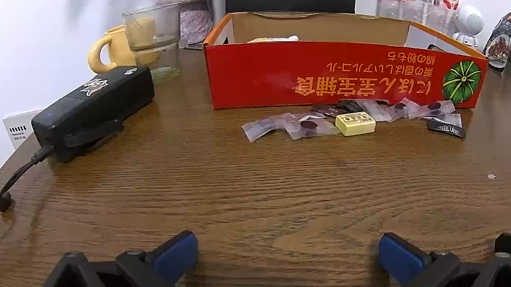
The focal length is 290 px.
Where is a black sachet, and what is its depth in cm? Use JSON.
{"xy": [446, 129], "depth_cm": 25.9}
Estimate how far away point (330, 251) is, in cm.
15.5
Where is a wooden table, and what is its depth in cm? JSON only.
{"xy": [292, 183], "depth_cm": 19.9}
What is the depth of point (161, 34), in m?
0.321
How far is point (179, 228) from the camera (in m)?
0.164
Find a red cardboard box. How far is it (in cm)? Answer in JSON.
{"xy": [344, 79], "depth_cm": 27.6}
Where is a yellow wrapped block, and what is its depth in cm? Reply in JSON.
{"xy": [356, 123], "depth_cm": 24.6}
